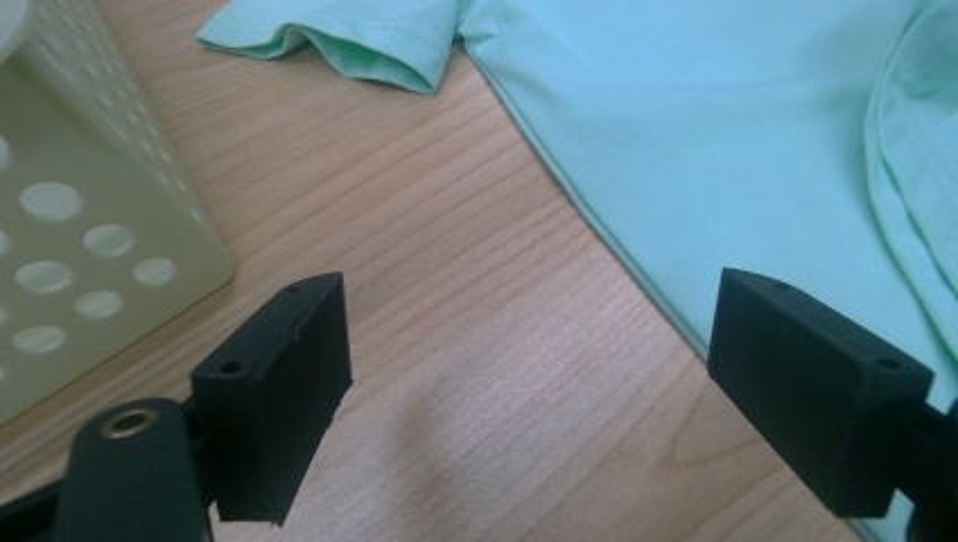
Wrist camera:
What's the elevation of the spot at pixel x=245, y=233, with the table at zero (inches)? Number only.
0

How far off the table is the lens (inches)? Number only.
5

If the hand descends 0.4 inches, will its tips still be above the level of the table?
yes

